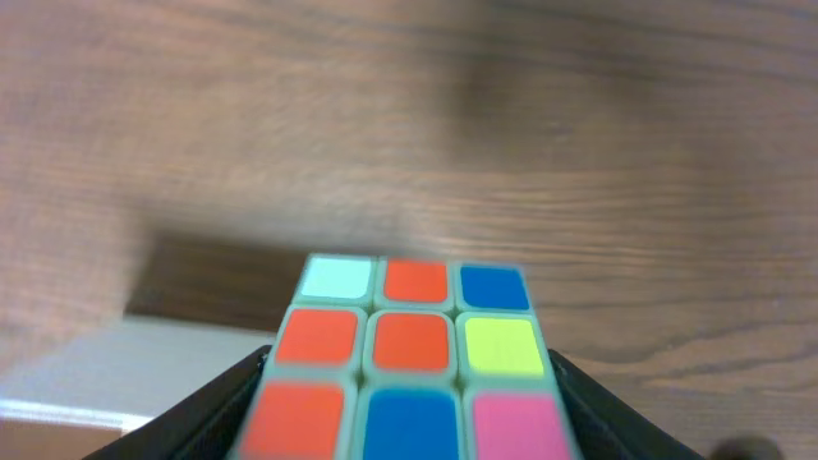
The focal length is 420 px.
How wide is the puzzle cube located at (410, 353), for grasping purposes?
About 0.7 inches.
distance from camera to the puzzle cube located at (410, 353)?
About 3.1 inches.
